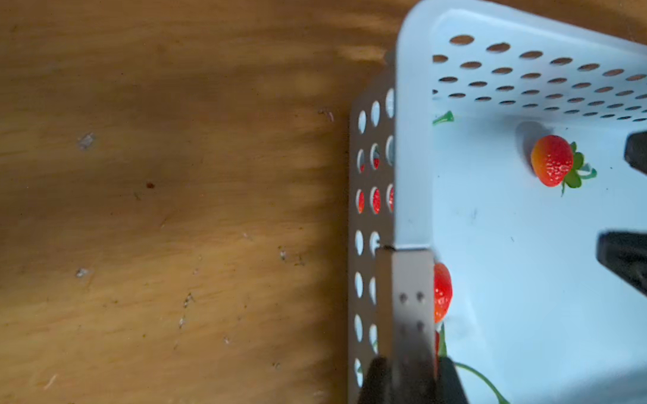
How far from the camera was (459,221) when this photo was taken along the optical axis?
0.650 ft

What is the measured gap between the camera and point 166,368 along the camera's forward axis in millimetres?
164

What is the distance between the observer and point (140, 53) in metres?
0.16

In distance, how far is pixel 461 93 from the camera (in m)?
0.17

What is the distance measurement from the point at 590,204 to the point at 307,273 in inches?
6.94

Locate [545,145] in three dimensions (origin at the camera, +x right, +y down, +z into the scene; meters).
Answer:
(0.122, -0.028, 0.200)

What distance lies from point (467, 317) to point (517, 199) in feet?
0.21

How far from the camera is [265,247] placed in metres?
0.17

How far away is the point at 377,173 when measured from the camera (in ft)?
0.44

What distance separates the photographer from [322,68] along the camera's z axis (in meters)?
0.18

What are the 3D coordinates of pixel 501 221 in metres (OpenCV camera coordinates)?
(0.096, 0.010, 0.205)

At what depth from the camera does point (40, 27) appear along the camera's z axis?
153mm

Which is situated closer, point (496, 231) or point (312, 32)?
point (312, 32)

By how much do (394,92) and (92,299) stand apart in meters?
0.12

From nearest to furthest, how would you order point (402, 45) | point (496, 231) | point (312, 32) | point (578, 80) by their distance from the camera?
point (402, 45), point (578, 80), point (312, 32), point (496, 231)

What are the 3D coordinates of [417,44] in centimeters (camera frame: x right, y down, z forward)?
(2.5, -3.9, 10.0)

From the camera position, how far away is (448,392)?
81mm

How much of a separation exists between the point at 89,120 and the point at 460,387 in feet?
0.48

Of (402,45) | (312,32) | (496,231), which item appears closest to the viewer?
(402,45)

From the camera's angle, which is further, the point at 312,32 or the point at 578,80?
the point at 312,32

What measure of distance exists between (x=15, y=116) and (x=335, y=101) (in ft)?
0.37

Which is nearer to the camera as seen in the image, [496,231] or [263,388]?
[263,388]
